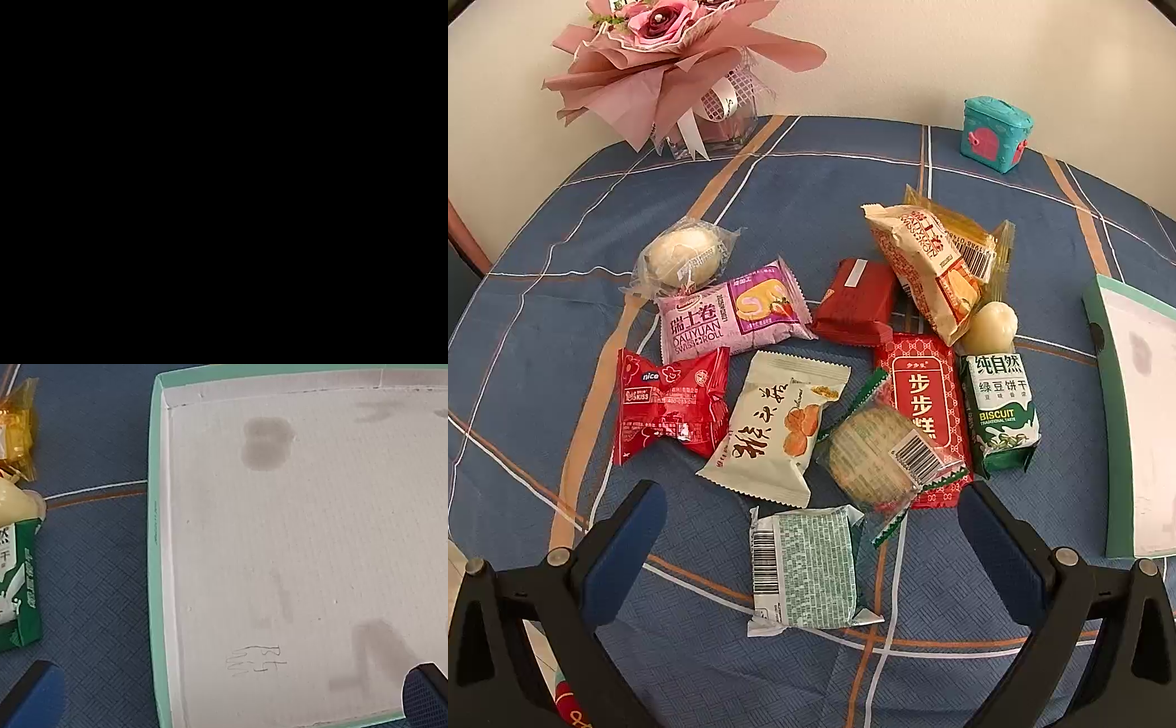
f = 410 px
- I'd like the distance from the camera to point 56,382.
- Roughly 31.3 centimeters
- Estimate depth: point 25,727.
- Roughly 7.7 centimeters
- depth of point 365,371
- Roughly 27.2 centimeters
